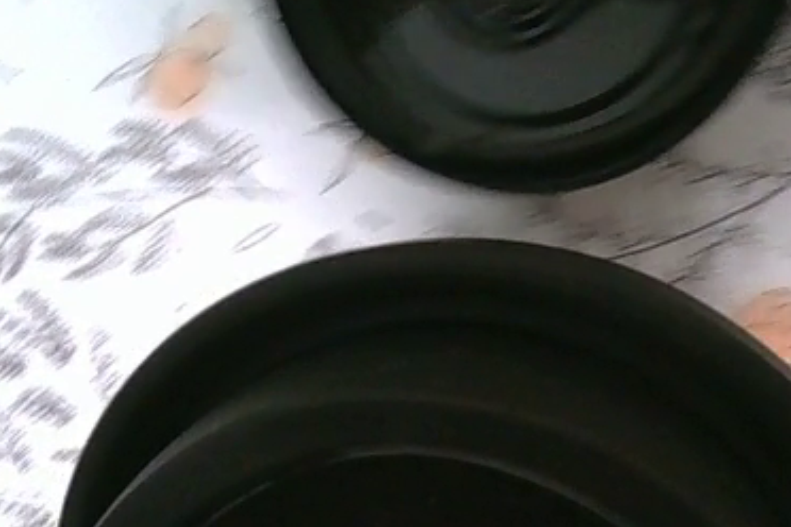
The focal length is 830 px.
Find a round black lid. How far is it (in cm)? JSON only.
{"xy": [526, 24], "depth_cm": 15.0}
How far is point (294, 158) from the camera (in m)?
0.18
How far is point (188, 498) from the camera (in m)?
0.08
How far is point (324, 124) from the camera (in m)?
0.18
